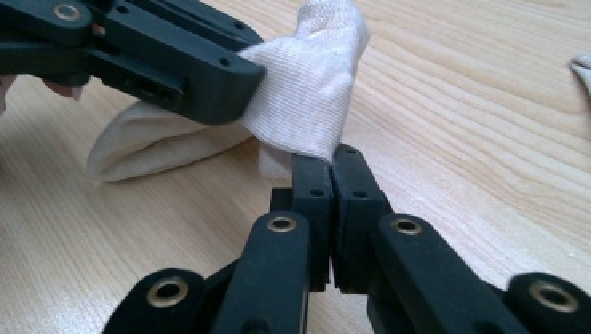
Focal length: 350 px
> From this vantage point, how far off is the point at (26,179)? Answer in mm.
Close to 166mm.
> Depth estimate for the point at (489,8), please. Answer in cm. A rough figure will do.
24cm or so.
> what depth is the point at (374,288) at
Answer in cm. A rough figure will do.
I'd estimate 8cm.
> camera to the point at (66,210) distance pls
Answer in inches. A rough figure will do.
Maybe 6in.
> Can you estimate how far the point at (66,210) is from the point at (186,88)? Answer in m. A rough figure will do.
It's about 0.11m.
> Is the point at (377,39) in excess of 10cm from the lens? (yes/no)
Yes
